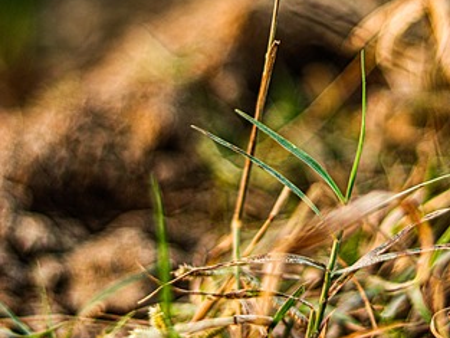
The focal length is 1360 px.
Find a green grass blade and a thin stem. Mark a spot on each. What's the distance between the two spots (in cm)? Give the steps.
Green grass blade: pixel (361, 133), depth: about 22.2 cm
Thin stem: pixel (260, 101), depth: about 22.9 cm
Offset across the image: about 1.7 cm
Depth offset = 22.9 - 22.2 = 0.7 cm
Total distance = sqrt(offset across the image^2 + depth offset^2) = sqrt(1.7^2 + 0.7^2) = 1.8 cm
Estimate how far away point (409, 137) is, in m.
0.295
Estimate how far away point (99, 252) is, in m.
0.281
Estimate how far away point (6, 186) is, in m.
0.294
